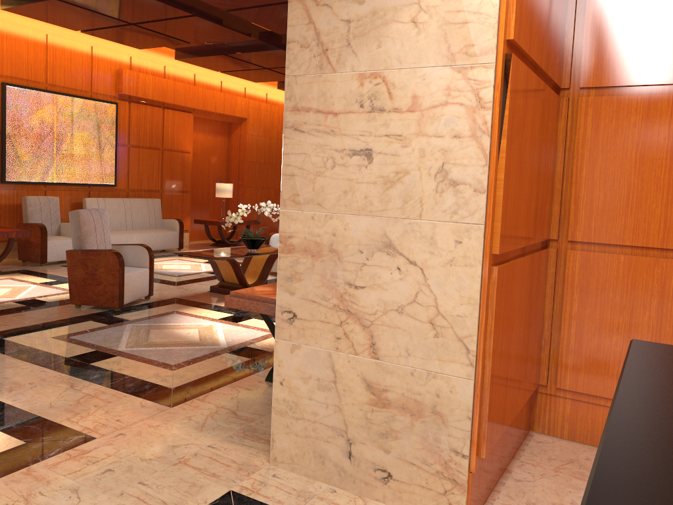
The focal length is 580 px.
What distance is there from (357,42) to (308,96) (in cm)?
31

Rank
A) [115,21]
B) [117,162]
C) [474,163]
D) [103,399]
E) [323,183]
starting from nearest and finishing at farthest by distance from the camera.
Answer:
[474,163], [323,183], [103,399], [115,21], [117,162]

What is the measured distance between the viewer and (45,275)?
24.6 ft

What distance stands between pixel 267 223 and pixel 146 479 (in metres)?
11.5

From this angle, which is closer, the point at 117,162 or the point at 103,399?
the point at 103,399

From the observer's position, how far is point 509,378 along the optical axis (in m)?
2.54

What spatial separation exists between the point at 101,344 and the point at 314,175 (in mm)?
2891

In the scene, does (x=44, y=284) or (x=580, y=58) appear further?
(x=44, y=284)

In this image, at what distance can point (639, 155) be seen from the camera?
2906 millimetres

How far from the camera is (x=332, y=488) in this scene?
2.55 metres

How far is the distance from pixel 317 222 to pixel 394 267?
41cm

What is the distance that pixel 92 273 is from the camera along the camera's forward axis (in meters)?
5.65

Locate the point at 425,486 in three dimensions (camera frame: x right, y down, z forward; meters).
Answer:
(0.36, 1.03, 2.34)

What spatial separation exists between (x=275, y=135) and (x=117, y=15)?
6896 millimetres

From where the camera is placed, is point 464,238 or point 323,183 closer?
point 464,238

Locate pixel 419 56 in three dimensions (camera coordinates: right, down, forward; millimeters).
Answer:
(326, -678, 2285)

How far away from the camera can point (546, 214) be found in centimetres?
299

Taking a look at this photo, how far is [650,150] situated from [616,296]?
75 centimetres

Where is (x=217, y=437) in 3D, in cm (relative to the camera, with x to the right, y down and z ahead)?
(-61, 107, 300)

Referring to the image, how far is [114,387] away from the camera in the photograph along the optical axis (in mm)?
3636

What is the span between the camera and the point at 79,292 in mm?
5681

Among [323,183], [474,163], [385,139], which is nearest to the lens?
[474,163]

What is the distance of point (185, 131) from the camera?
38.0ft
